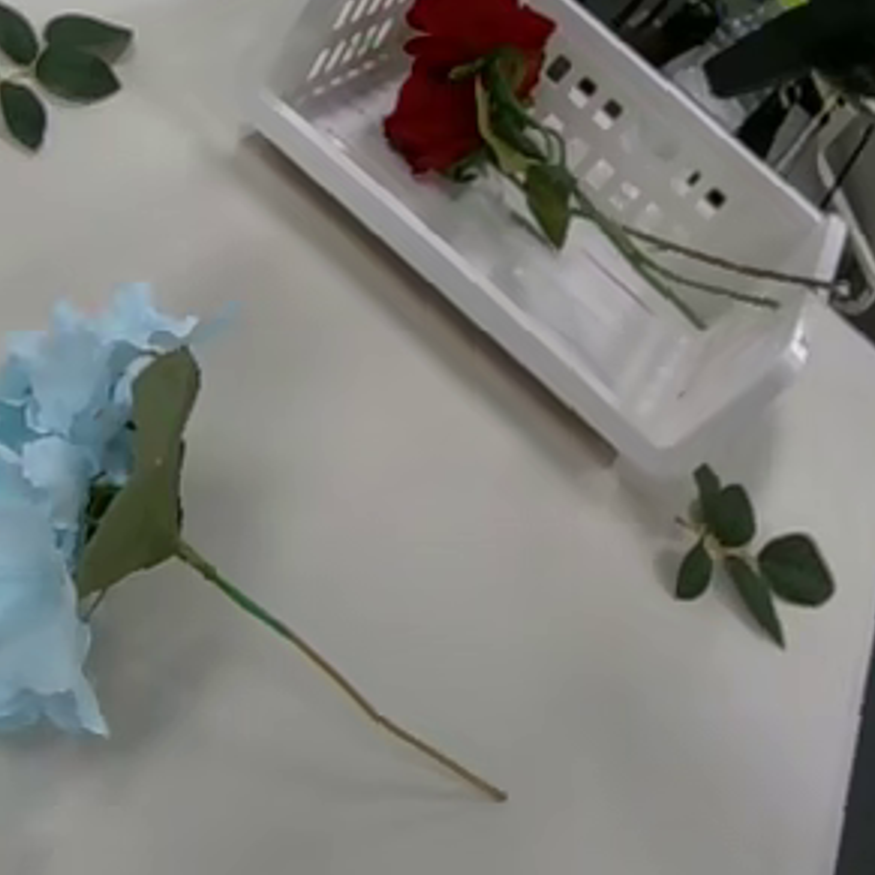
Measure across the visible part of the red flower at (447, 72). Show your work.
Physical size ~ 12.1 cm
Edge pixels: (386, 134), (518, 2)
Apparent size = sqrt((518 - 386)**2 + (134 - 2)**2) = 187 px
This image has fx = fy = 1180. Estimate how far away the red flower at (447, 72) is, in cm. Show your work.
Depth = focal length * physical size / apparent size = 1180 * 12.1 / 187 = 76.4 cm
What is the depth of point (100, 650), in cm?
46.3
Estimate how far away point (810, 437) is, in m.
0.867
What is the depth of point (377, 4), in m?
0.802
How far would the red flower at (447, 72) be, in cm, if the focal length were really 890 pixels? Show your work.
Depth = focal length * physical size / apparent size = 890 * 12.1 / 187 = 57.6 cm
